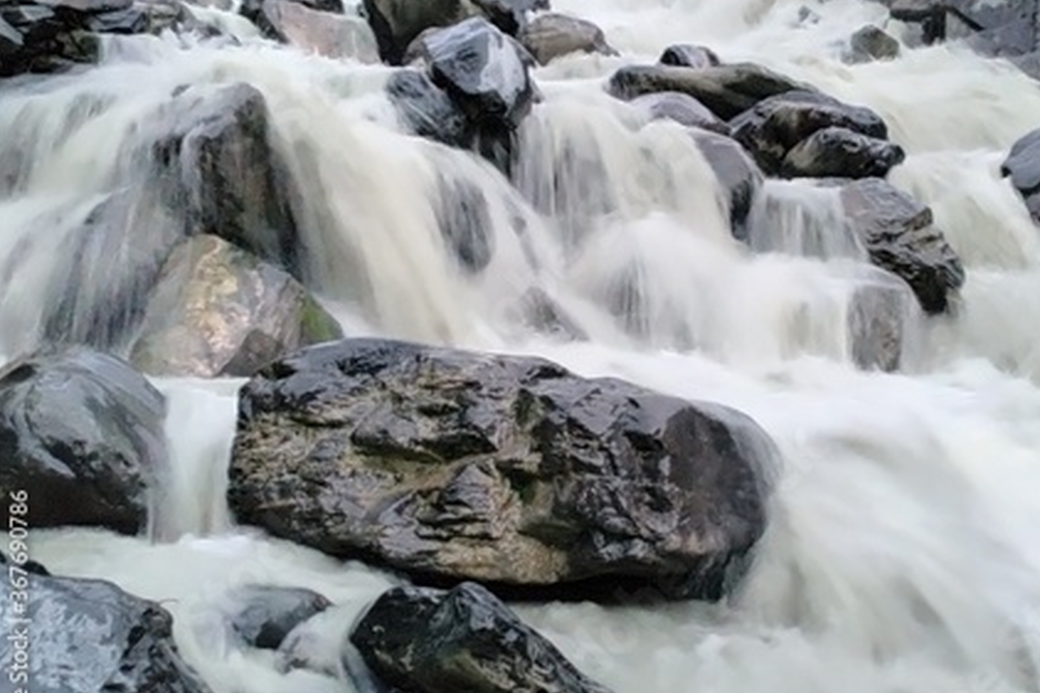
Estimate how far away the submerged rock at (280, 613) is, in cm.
261.3
